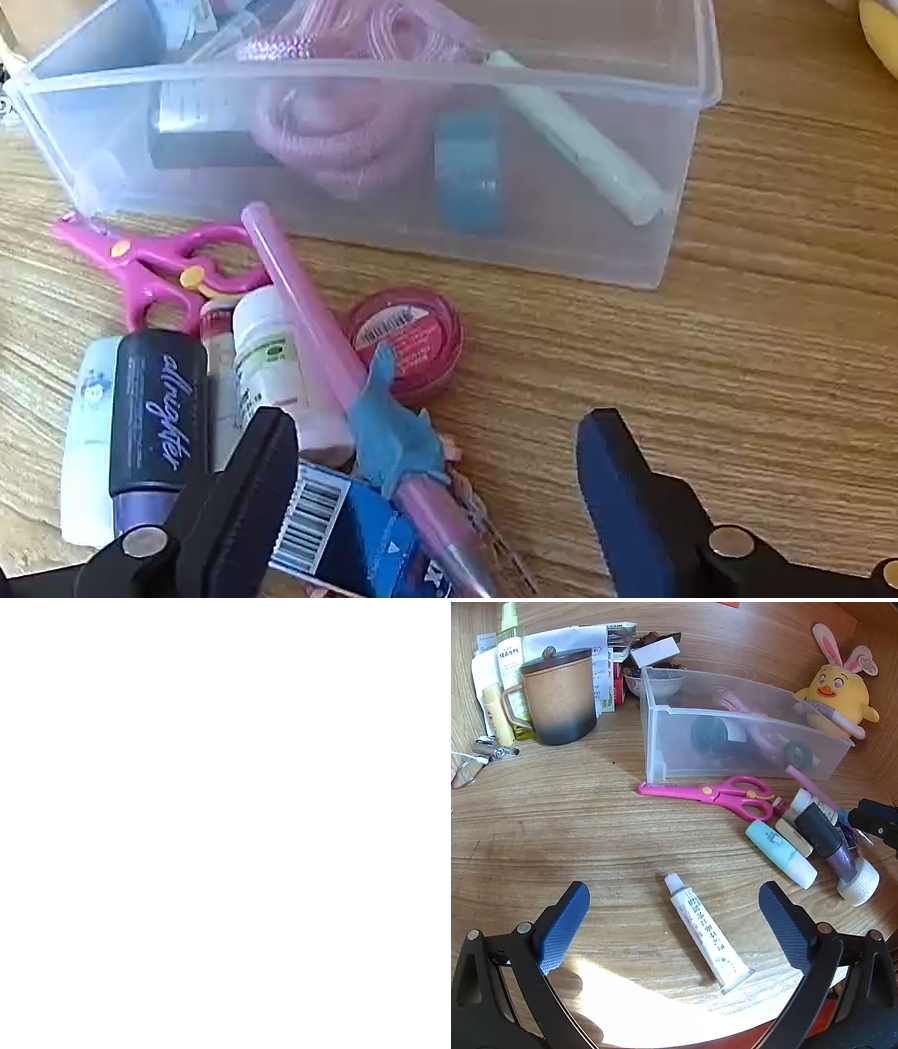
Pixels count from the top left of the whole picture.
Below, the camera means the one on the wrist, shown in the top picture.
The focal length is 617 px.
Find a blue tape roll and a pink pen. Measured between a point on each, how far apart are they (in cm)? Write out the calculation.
Blue tape roll: at (471, 170), depth ≈ 16.8 cm
Pink pen: at (346, 388), depth ≈ 14.2 cm
Offset across the image ≈ 6.3 cm
Depth offset = 16.8 - 14.2 = 2.6 cm
Distance = sqrt(offset across the image^2 + depth offset^2) = sqrt(6.3^2 + 2.6^2) = 6.8 cm
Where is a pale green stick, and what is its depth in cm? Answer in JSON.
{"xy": [585, 140], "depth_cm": 14.7}
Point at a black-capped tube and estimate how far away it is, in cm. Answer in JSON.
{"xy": [158, 418], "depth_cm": 13.4}
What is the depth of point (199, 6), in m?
0.299
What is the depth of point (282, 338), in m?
0.155
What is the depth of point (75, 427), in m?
0.163
